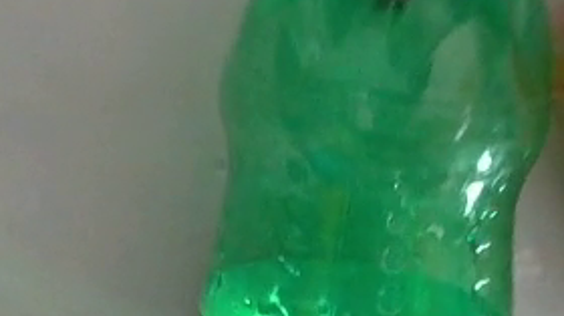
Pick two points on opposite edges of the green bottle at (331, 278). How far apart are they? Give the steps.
Actual size ≈ 5.4 cm
Edge pixels: (214, 267), (509, 296)
Apparent size = √((509 − 214)² + (296 − 267)²) = 296 px
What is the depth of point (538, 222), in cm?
19.4
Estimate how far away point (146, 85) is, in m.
0.17
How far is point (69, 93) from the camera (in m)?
0.17
